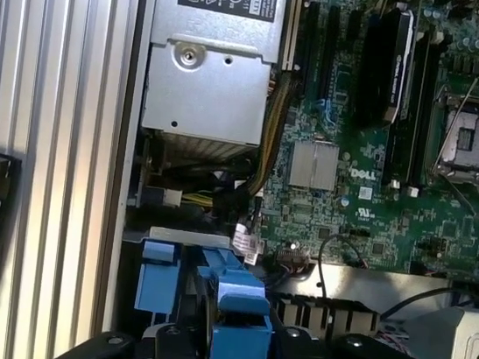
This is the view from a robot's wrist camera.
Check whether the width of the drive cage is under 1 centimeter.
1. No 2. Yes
1. No
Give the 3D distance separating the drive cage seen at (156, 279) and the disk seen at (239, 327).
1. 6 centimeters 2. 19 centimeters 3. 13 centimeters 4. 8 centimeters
4. 8 centimeters
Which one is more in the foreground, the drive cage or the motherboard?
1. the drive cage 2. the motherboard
1. the drive cage
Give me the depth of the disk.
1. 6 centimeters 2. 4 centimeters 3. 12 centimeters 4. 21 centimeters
3. 12 centimeters
